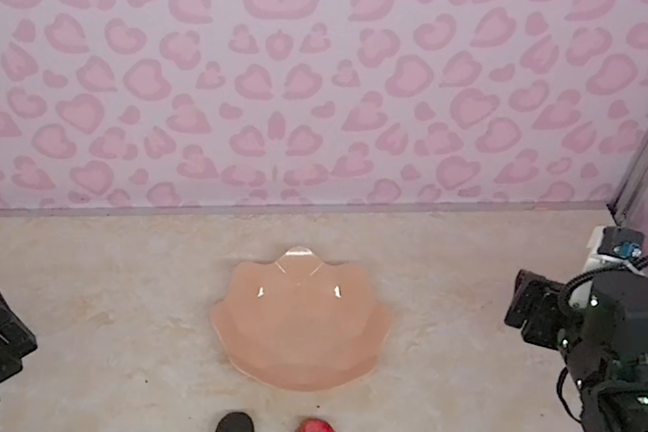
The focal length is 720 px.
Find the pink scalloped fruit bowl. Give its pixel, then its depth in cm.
(297, 320), 105.3 cm
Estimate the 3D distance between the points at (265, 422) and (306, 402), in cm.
6.6
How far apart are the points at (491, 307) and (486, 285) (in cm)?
4.4
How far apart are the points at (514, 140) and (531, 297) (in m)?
0.474
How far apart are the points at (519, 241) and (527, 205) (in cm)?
9.1
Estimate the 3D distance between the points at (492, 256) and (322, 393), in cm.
38.9
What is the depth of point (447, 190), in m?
1.245
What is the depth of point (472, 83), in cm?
108.5
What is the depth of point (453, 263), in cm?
117.1
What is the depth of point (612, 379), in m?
0.641
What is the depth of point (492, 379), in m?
1.026
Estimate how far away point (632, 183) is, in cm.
120.6
